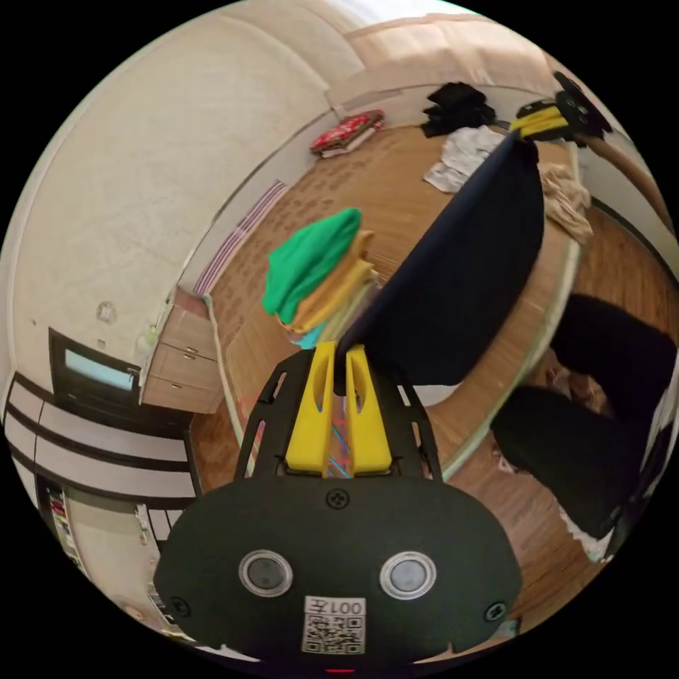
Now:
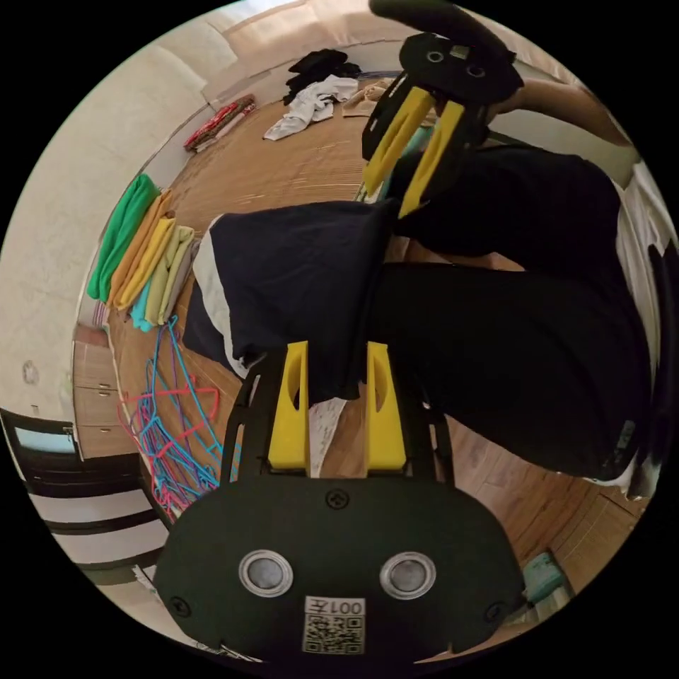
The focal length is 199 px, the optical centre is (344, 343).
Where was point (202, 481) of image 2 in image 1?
hidden
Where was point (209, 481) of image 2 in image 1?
hidden
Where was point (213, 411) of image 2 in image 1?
hidden
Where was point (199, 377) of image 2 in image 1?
hidden
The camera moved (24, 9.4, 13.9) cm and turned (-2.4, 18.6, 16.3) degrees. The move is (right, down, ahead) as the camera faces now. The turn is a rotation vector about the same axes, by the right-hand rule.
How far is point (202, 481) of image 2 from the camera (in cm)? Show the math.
In image 1: hidden, so can't triangulate
Depth by eye ≈ 28.0 cm
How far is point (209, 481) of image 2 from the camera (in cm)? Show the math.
In image 1: hidden, so can't triangulate
Depth by eye ≈ 27.3 cm
